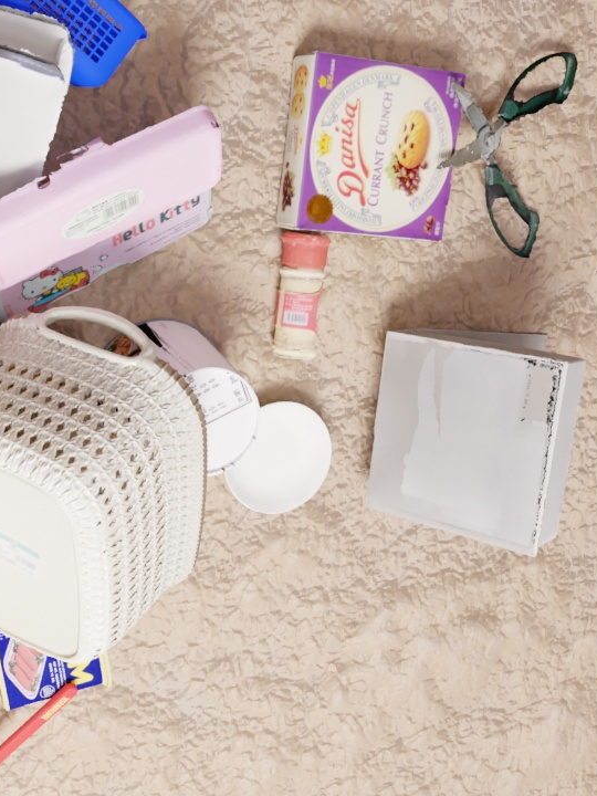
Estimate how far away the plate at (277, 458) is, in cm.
91.3
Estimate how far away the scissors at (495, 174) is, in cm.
90.9
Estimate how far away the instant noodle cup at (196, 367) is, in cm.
82.0
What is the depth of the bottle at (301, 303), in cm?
87.7
